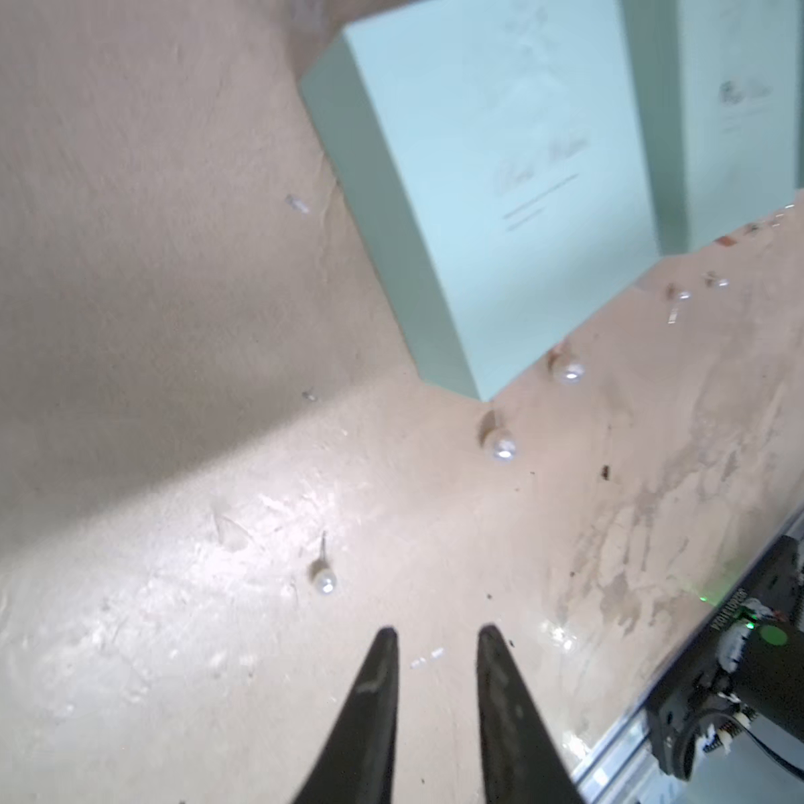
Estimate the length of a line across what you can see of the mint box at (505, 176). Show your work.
True size ≈ 9.4 cm
Opposite edges: (362, 236), (640, 120)
Size in pixels = √((640 - 362)² + (236 - 120)²) = 301 px
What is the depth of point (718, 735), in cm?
36.3
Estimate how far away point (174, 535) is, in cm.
12.3
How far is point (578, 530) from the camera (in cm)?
22.0
